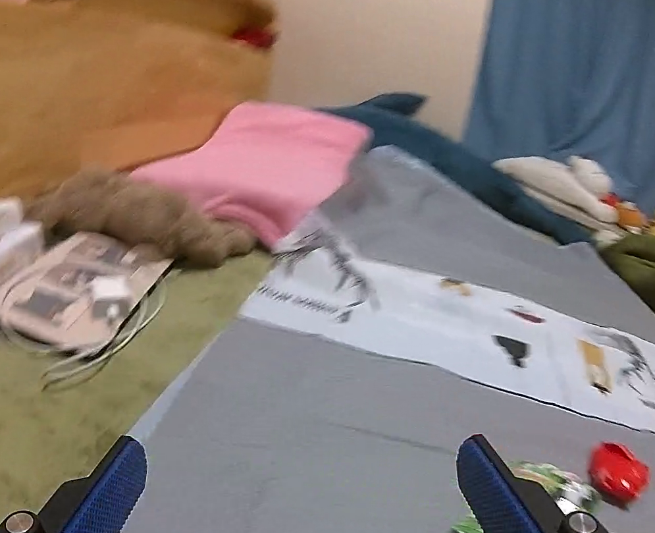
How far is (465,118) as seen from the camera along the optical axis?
125.9 centimetres

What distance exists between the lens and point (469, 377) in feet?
1.426

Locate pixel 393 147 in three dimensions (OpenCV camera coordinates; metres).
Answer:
(0.185, -0.338, 1.099)

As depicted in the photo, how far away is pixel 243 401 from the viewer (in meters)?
0.334

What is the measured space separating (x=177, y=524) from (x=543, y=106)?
7.157ft

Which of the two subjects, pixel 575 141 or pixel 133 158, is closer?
pixel 133 158

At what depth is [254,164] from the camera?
2.668ft

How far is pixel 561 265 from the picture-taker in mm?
966

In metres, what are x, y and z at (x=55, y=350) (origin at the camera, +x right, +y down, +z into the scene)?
(-0.264, 0.073, 0.323)

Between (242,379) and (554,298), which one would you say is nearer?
(242,379)

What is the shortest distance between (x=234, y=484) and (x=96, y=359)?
0.618ft

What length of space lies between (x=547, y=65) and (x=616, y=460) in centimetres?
199.7

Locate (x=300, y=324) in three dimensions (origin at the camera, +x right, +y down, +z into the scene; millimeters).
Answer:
(-31, 67, 464)

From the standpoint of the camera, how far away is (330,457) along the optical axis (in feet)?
0.968

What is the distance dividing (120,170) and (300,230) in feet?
1.201

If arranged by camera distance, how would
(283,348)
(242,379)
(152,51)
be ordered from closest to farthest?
(242,379)
(283,348)
(152,51)

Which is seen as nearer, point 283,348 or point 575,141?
point 283,348

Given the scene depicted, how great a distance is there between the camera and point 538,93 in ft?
5.635

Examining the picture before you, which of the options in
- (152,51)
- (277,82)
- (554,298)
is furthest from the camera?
(277,82)

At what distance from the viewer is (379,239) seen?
802mm

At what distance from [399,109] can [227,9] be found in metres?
0.623

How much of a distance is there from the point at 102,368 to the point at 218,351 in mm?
119

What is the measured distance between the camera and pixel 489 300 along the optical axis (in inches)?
24.98
